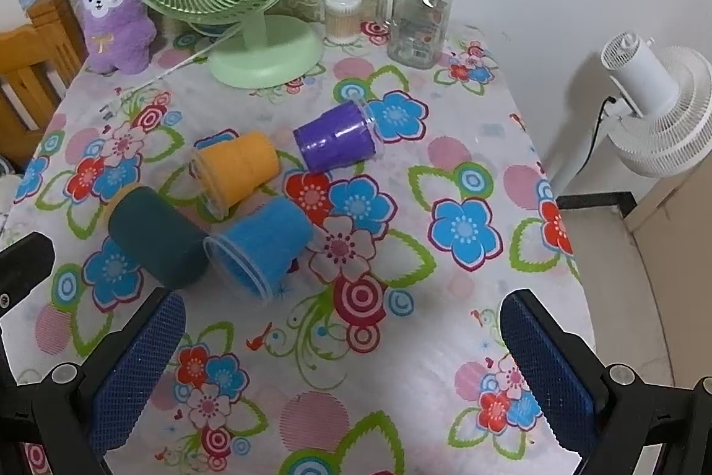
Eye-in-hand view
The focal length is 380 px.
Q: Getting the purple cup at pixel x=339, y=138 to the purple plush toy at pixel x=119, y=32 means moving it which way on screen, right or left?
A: left
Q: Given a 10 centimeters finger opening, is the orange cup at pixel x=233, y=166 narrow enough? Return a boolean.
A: true
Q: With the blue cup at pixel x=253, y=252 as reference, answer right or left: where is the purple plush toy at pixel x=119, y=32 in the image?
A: left
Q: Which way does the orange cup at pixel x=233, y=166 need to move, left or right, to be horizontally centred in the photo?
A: right
